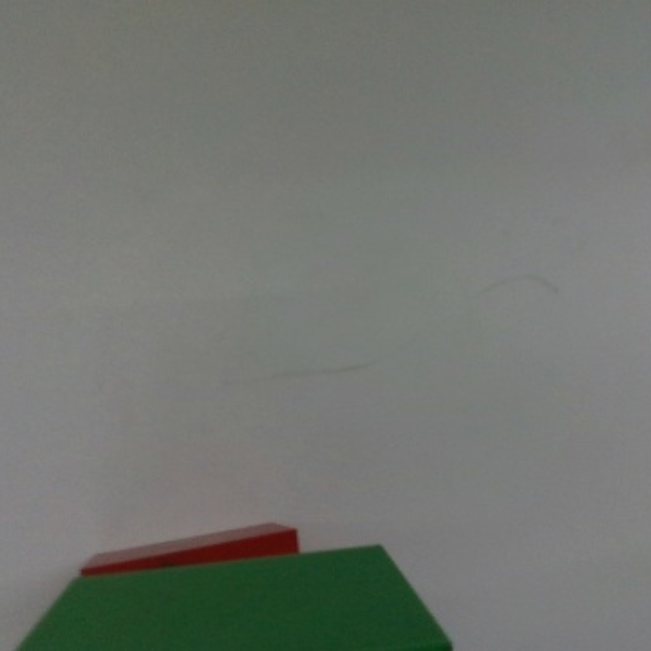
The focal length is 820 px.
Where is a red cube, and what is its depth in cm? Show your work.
Position in the image: (194, 547)
Endpoints: (88, 560), (298, 536)
Size in the image = sqrt((298 - 88)^2 + (560 - 536)^2) = 211 px
True size: about 5.8 cm
Distance = focal length * true size / size in the image = 820 * 5.8 / 211 = 22.5 cm
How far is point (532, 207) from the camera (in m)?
0.243
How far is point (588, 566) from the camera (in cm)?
24.5
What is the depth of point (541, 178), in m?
0.243
